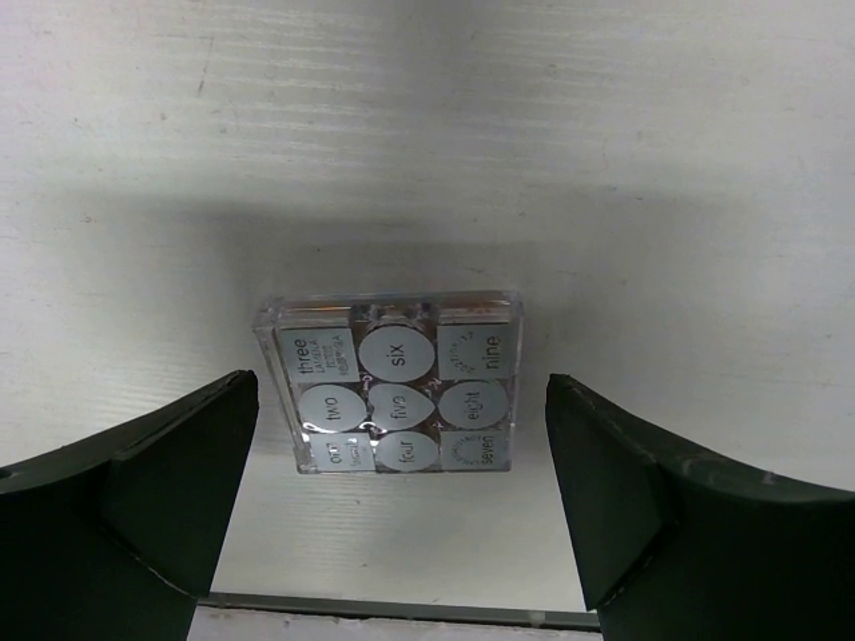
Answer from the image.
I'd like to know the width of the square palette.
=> around 6.6 centimetres
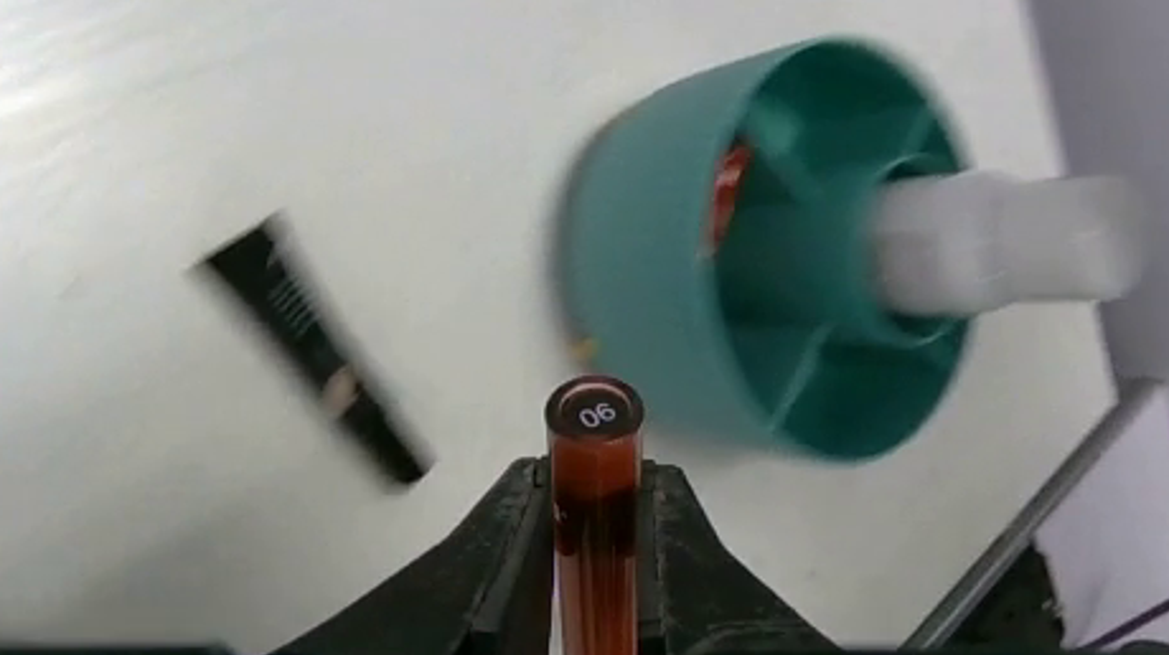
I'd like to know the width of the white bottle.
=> around 3.7 centimetres
